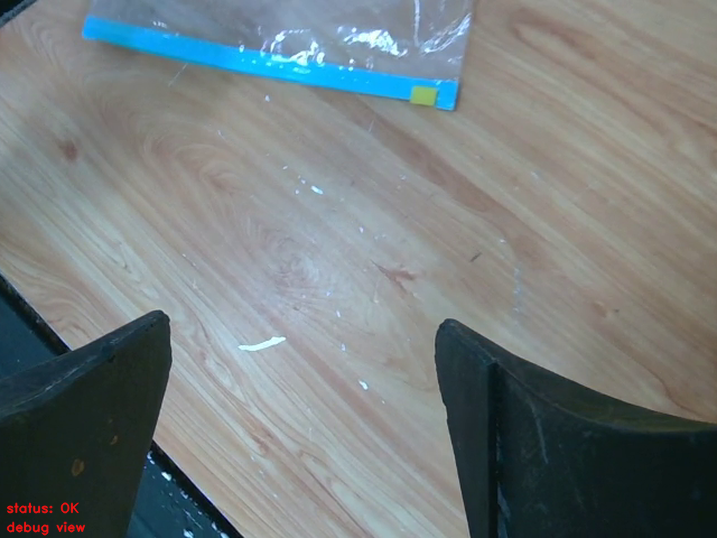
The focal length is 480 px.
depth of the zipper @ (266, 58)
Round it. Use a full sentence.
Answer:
Looking through the camera, the zipper @ (266, 58) is about 31 cm away.
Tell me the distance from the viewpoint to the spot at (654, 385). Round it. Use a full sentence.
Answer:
The camera's distance to the spot at (654, 385) comes out to 27 cm.
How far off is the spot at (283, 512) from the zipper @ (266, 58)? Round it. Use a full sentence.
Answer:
Measured point to point, the zipper @ (266, 58) and the spot at (283, 512) are 30 cm apart.
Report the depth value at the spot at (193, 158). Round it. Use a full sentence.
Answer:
Along the camera's viewing axis, the spot at (193, 158) is 32 cm out.
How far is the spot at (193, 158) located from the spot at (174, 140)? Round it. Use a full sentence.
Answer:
The distance from the spot at (193, 158) to the spot at (174, 140) is 2 cm.
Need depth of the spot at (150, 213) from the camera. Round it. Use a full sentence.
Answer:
The distance between the lens and the spot at (150, 213) is 33 cm.
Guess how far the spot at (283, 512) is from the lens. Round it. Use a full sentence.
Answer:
The spot at (283, 512) appears at a camera distance of 31 cm.
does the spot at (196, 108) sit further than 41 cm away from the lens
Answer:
Nope.
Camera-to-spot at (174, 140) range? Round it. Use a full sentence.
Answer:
The z-distance from the camera to the spot at (174, 140) is 33 cm.
